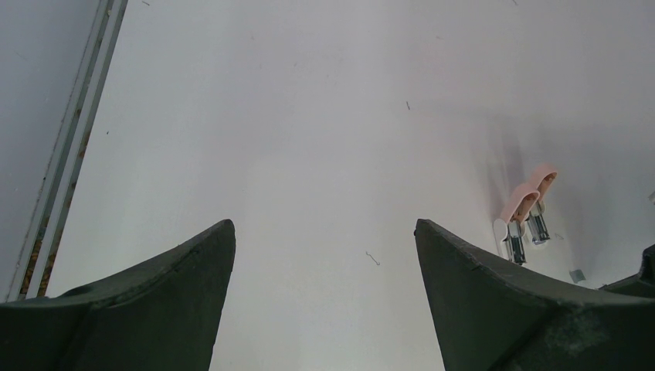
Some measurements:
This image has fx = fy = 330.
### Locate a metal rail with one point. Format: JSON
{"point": [69, 154]}

